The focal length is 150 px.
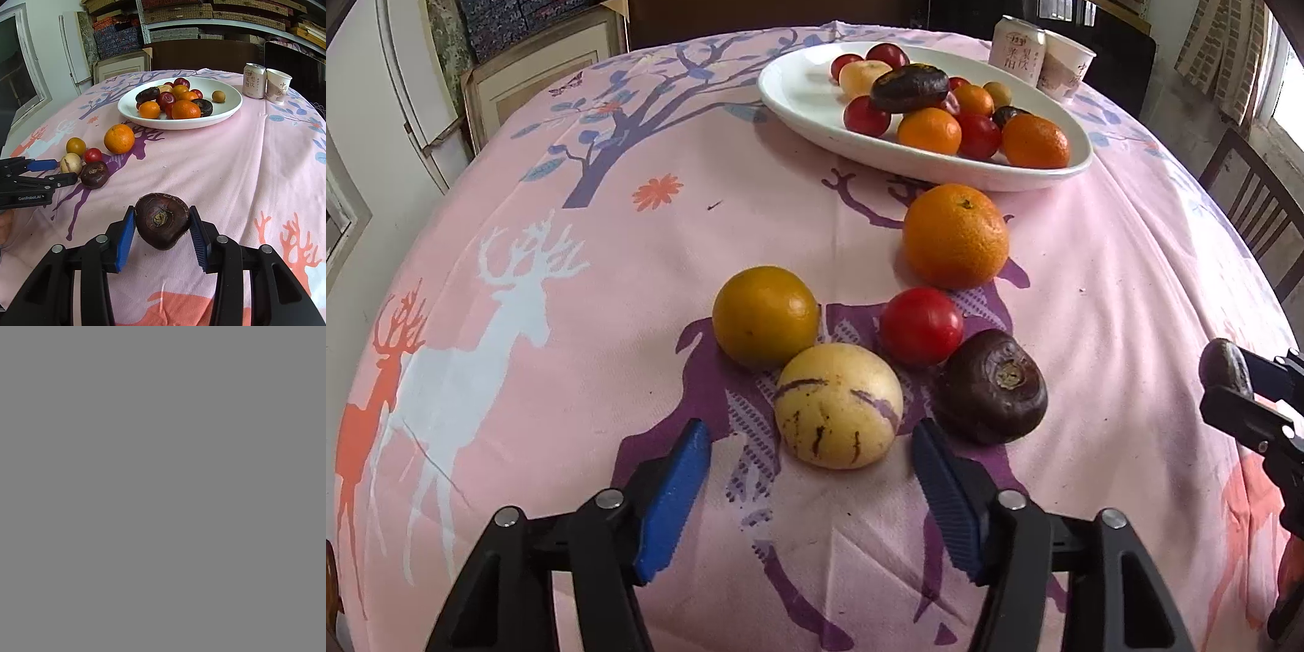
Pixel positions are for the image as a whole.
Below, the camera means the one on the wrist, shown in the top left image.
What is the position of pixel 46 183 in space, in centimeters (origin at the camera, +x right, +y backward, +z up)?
(-13.1, -13.7, -2.1)

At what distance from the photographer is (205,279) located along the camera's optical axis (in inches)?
3.97

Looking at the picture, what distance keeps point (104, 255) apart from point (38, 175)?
0.912 feet

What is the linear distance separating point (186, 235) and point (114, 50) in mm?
1678

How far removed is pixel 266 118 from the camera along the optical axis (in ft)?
0.839

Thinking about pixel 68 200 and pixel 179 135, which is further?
pixel 179 135

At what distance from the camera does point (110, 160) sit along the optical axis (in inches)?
9.03

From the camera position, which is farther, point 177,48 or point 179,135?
point 177,48

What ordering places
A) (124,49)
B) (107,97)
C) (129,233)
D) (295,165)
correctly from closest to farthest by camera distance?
(129,233) → (295,165) → (107,97) → (124,49)

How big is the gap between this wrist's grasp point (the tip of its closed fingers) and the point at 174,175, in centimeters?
7.1

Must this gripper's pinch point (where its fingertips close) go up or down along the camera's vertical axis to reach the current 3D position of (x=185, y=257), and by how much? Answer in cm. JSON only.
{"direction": "down", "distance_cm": 4.1}

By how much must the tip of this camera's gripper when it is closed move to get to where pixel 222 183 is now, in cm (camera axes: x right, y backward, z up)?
(6.8, -4.4, 2.0)

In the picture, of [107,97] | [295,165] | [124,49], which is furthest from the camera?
[124,49]

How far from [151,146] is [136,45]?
4.534 feet

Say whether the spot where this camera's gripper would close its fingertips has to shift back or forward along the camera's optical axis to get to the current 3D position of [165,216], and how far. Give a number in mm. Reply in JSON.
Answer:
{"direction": "back", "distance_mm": 21}

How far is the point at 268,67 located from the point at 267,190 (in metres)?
1.035

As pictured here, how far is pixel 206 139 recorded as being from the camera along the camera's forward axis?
229 millimetres

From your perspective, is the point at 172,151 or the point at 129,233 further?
the point at 172,151

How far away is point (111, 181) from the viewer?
19.9 cm

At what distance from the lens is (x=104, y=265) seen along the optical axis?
58mm

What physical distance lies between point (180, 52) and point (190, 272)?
4.209ft

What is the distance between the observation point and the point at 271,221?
12.4 cm

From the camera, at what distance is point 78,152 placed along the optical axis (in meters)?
0.234

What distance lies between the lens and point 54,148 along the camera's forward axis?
29.0cm

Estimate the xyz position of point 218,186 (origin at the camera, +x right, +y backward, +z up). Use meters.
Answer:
(0.064, -0.169, -0.026)

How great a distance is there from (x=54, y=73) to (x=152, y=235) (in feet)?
5.102

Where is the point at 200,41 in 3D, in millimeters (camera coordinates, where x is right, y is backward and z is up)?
(274, -847, 900)
